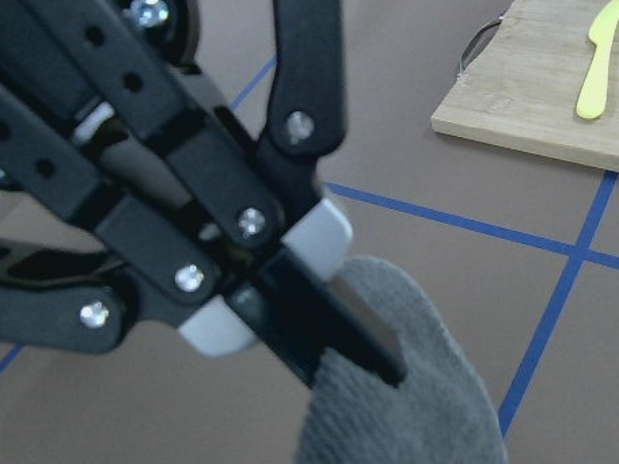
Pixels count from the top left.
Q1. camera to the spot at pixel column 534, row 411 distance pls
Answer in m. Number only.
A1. 0.378

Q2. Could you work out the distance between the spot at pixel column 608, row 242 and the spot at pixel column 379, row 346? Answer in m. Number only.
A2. 0.360

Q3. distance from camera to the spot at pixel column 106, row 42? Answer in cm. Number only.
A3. 11.1

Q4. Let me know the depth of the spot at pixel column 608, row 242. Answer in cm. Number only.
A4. 43.5

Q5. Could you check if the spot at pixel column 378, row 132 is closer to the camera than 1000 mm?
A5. yes

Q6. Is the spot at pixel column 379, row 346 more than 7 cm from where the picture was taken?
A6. yes

